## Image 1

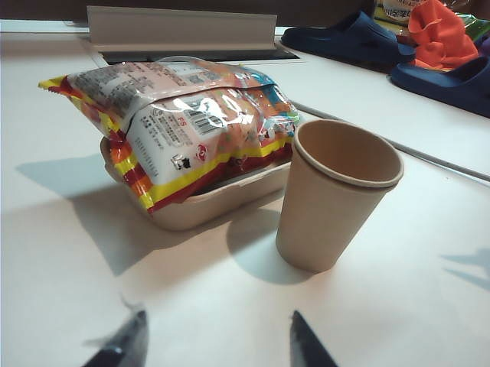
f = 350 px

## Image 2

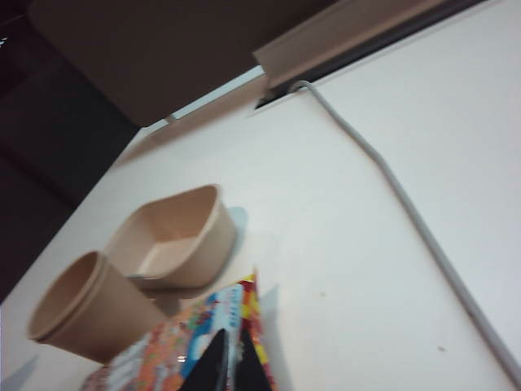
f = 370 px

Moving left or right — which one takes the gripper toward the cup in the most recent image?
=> Left.
